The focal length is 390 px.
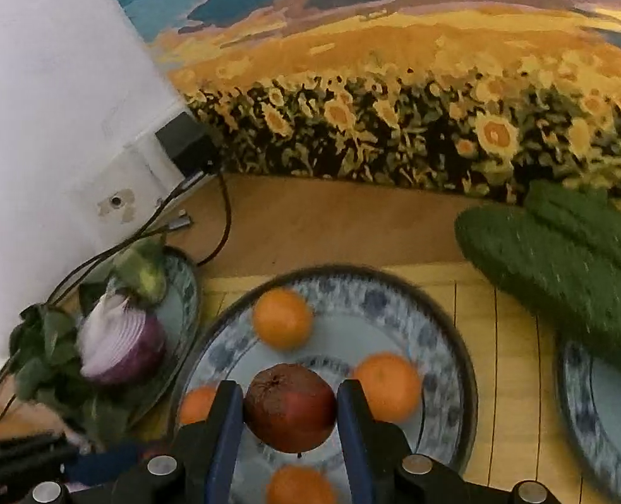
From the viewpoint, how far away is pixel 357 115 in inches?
10.27

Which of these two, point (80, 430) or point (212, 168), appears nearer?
point (80, 430)

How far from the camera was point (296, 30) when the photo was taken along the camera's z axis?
0.732 ft

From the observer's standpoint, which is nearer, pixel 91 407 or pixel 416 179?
pixel 91 407

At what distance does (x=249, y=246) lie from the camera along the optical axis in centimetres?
32.1

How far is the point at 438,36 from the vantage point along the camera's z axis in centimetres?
18.0

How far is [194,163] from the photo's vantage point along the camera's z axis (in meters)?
0.33

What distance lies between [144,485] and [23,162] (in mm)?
378

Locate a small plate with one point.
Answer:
(606, 434)

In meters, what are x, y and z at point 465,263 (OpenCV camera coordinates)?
(0.095, 0.006, 0.225)

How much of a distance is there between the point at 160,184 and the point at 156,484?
1.224 ft

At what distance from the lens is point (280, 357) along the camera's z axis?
22.7 centimetres

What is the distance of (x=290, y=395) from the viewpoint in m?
0.12

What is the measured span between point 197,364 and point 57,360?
10.4 cm

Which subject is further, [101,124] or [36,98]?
[101,124]

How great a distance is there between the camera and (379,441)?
85mm

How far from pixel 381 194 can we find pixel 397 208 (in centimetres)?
2.2

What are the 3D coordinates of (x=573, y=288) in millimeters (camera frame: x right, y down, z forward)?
(111, 13, 136)
